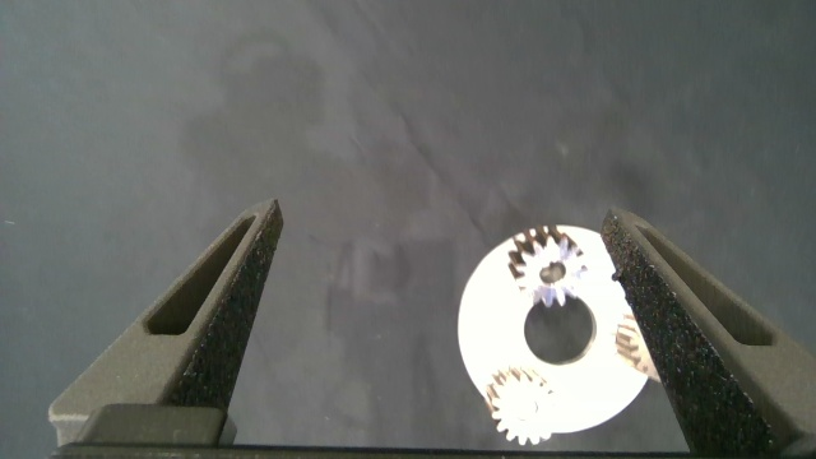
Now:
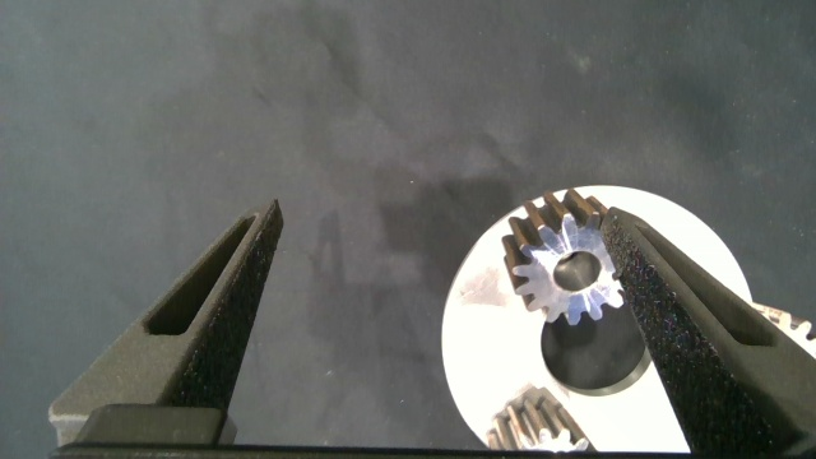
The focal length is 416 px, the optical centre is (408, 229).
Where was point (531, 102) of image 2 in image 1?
[529, 171]
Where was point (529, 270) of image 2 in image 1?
[526, 270]
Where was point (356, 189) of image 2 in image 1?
[413, 213]
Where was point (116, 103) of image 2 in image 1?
[259, 139]
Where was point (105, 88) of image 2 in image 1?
[253, 128]
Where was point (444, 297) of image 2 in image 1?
[463, 290]
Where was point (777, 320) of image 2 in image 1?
hidden
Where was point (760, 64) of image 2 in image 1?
[669, 164]
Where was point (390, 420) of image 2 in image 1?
[419, 372]
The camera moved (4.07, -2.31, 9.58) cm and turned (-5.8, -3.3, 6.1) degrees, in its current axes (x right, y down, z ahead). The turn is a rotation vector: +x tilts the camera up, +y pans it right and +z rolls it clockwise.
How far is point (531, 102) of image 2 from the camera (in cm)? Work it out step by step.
Match in image 1: (529, 171)
Lens distortion: small
Without the rotation = (529, 171) rotated by (5.8, 3.3, -6.1) degrees = (549, 111)
Disparity in x = 549 - 531 = 18 px
Pixels from centre = 549 - 408 = 141 px
Depth = (focal length · move right - pixels from centre · move ahead) / disparity = (416 · 4.07 - 141 · 9.58) / 18 = (1693.12 - 1350.78) / 18 = 342.34 / 18 = 19.0 cm
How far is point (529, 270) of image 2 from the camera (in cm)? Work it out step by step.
Match in image 1: (526, 270)
Lens distortion: small
Without the rotation = (526, 270) rotated by (5.8, 3.3, -6.1) degrees = (553, 214)
Disparity in y = 214 - 270 = -56 px
Pixels from centre = 214 - 229 = -15 px
Depth = (focal length · move down - pixels from centre · move ahead) / disparity = (416 · (-2.31) - (-15) · 9.58) / (-56) = (-960.96 - (-143.7)) / (-56) = -817.26 / (-56) = 14.6 cm
